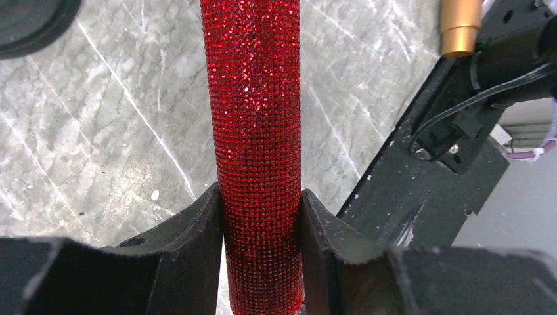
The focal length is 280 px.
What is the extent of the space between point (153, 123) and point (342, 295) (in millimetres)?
198

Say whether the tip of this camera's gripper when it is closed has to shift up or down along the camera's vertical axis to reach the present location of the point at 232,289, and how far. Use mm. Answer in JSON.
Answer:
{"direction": "down", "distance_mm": 44}

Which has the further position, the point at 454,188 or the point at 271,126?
the point at 454,188

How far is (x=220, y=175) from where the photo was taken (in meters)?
0.120

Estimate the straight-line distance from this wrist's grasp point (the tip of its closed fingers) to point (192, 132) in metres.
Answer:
0.100

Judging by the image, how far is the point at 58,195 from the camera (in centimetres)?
20.0

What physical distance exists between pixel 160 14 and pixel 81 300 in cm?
22.3

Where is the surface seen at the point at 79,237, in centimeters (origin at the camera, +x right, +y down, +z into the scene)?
(-14.4, 5.7, 20.4)

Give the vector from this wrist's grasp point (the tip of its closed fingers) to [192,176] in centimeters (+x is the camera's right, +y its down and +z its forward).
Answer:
(-6.0, -0.4, 7.2)

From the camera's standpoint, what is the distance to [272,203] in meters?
0.115

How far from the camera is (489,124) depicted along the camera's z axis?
0.897ft

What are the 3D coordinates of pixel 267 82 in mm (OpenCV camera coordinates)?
(-4, -28, 103)

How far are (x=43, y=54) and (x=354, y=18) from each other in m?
0.242

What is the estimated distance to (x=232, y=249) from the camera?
0.124m

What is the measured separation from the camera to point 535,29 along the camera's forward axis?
21.8cm

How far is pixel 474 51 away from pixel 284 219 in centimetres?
26.6

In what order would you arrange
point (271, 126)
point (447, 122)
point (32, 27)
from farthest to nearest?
point (447, 122)
point (32, 27)
point (271, 126)

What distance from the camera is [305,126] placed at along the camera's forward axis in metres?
0.241

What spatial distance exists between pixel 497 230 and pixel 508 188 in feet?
0.146

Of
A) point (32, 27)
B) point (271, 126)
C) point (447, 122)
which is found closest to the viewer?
point (271, 126)

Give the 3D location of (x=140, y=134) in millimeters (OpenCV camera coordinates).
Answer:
(-102, -19, 211)

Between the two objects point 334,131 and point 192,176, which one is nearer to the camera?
point 192,176

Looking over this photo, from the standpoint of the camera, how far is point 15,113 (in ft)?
0.630

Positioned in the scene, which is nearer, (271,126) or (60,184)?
(271,126)

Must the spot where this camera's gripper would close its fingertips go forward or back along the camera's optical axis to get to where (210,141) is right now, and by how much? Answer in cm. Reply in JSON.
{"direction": "forward", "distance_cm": 7.4}

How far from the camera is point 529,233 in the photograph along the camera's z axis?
0.989 ft

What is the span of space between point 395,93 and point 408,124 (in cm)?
3.1
